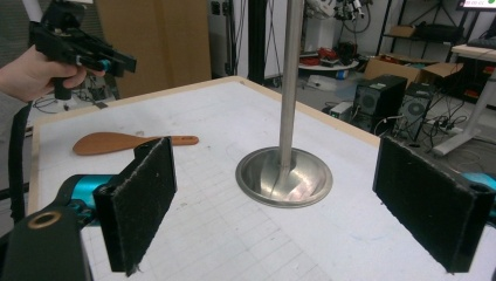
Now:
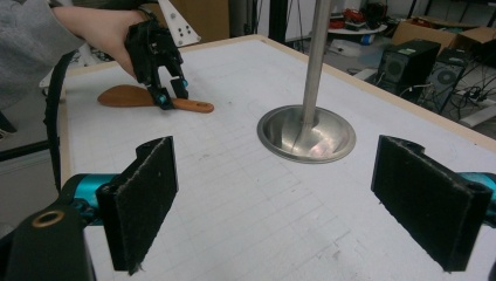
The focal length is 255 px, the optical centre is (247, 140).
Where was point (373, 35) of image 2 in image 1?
[347, 71]
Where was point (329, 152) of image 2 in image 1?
[307, 195]
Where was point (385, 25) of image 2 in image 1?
[357, 61]
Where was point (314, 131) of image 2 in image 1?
[292, 174]
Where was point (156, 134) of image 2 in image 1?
hidden
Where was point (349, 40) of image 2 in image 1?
[325, 75]
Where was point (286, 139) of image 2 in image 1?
[264, 184]
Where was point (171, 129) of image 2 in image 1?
hidden
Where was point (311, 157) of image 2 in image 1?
[290, 201]
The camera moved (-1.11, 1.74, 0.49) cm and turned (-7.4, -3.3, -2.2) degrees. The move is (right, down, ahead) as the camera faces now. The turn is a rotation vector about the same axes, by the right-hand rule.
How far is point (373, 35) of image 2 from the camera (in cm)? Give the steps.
Same point in image 1: (347, 71)
Lens distortion: small
With the camera's turn undone = (347, 71) rotated by (7.4, 3.3, 2.2) degrees = (373, 36)
Disparity in y = 36 − 35 = 1 px, too small to triangulate
Depth ≈ 312.3 cm
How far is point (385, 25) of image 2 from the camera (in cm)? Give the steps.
Same point in image 1: (357, 61)
Lens distortion: small
With the camera's turn undone = (357, 61) rotated by (7.4, 3.3, 2.2) degrees = (385, 25)
Disparity in x = 385 − 385 = 0 px, too small to triangulate
Depth ≈ 312.3 cm
